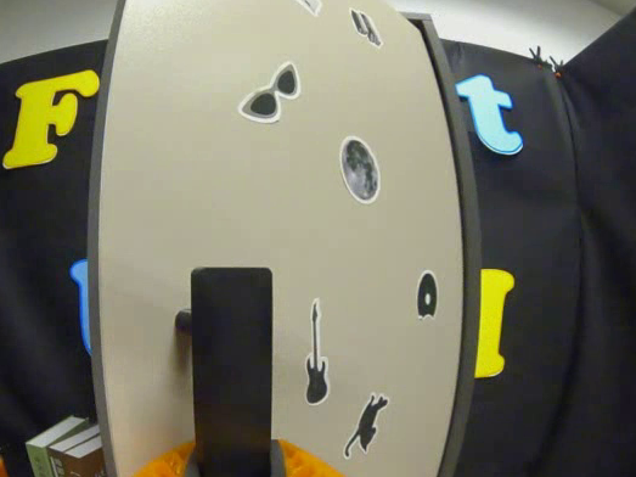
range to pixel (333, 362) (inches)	4.7
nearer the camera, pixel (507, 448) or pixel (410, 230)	pixel (410, 230)
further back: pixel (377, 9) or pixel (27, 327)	pixel (27, 327)
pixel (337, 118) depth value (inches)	5.2
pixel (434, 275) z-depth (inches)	6.1
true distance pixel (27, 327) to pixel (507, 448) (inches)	23.2
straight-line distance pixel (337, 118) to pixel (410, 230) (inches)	2.1
